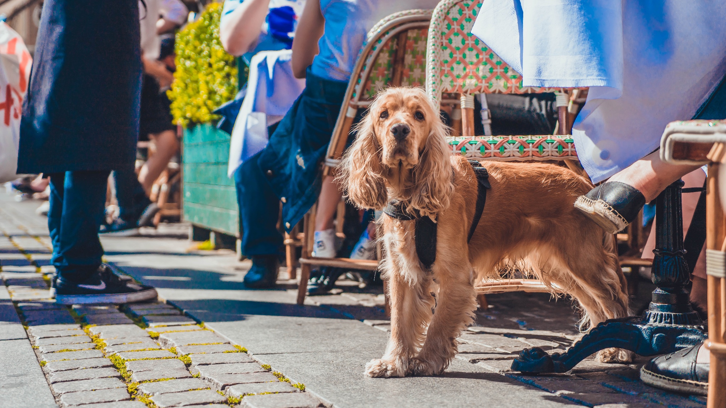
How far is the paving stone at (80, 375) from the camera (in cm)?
224.4
